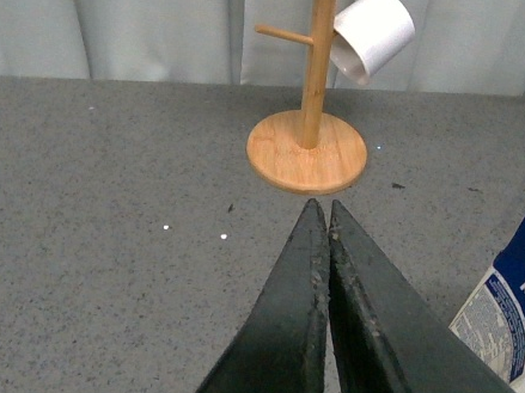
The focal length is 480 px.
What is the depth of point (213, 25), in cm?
58.5
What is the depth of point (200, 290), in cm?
38.3
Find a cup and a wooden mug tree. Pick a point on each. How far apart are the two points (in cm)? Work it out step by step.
Cup: pixel (373, 29), depth ≈ 44.0 cm
Wooden mug tree: pixel (304, 151), depth ≈ 51.6 cm
Gap across the image ≈ 13.0 cm
Depth gap = 51.6 − 44.0 = 7.6 cm
Total distance = √(gap across the image² + depth gap²) = √(13.0² + 7.6²) = 15.1 cm
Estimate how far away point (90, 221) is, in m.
0.433
